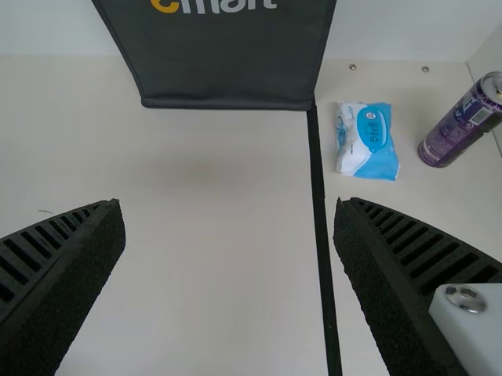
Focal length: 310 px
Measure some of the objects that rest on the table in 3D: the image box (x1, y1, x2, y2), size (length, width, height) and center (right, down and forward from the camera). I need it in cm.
blue white wipes pack: [336, 103, 400, 181], [12.2, 8.5, 5.8], [17.7, -7.1, 48.2] cm

